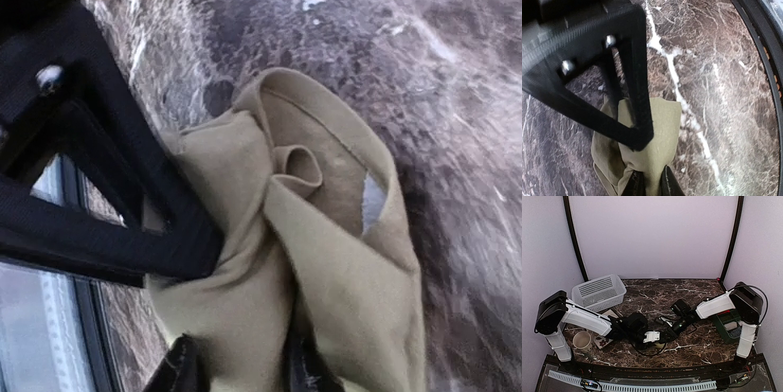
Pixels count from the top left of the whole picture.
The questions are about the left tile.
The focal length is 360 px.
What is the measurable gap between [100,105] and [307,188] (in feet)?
0.191

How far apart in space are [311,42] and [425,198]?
59 mm

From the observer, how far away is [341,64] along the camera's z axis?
9.9 cm

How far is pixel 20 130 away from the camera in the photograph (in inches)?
2.75

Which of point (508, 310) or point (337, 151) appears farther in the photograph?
point (337, 151)

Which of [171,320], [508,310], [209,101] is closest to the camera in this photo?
[508,310]

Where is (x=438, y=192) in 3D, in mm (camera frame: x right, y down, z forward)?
(43, -1, 80)

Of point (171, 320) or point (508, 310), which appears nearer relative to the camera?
point (508, 310)

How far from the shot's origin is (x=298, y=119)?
10.3 centimetres

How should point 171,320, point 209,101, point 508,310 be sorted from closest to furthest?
point 508,310, point 171,320, point 209,101

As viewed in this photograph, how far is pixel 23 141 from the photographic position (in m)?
0.073

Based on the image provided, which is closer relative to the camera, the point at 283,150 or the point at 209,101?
the point at 283,150

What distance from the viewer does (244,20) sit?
0.416 ft

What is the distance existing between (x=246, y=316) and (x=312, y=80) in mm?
66

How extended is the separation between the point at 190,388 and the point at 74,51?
0.085 meters

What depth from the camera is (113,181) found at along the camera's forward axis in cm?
9.9

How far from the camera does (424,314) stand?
8.1cm

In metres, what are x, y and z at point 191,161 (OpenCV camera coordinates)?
(-0.018, -0.009, 0.093)

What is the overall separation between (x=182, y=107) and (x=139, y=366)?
0.433 feet

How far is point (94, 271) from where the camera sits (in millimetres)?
80

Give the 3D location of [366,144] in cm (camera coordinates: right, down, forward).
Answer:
(2.8, -1.3, 9.1)

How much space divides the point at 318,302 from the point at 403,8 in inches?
3.19

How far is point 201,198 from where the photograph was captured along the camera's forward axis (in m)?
0.095
